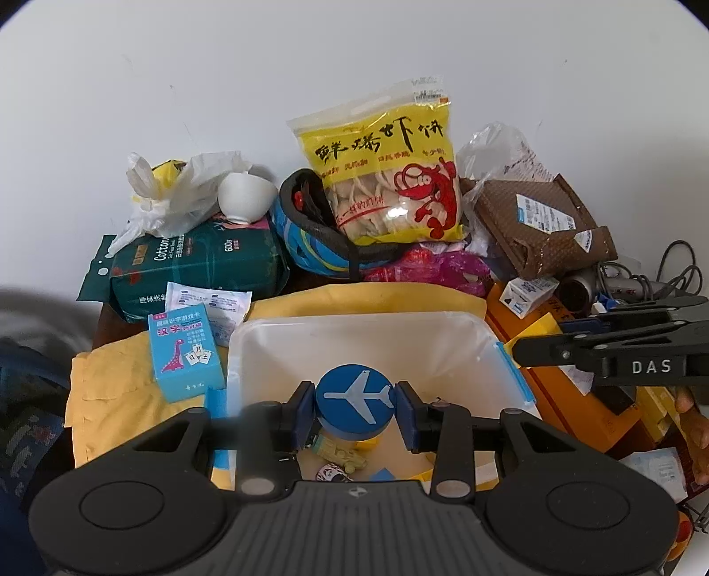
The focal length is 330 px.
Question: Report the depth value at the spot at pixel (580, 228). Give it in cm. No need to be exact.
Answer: 49 centimeters.

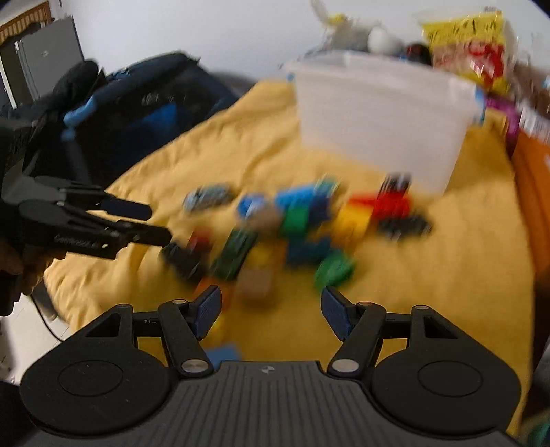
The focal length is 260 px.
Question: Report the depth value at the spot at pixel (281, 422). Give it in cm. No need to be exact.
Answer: 4 centimeters.

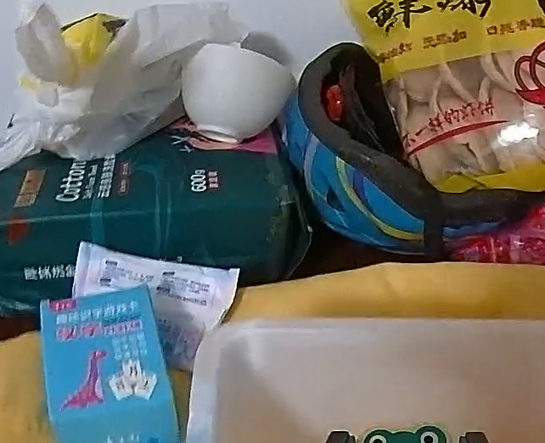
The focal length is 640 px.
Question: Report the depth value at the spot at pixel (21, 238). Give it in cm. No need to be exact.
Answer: 47 centimeters.

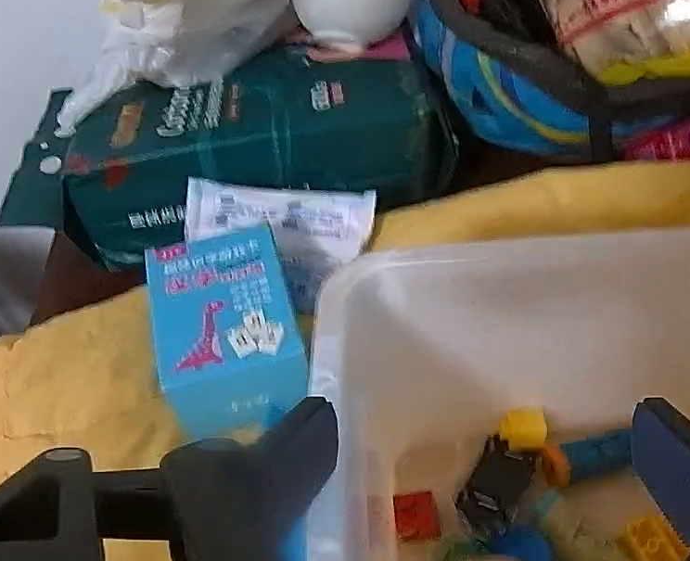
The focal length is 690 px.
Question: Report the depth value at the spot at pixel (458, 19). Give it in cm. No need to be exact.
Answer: 45 centimeters.

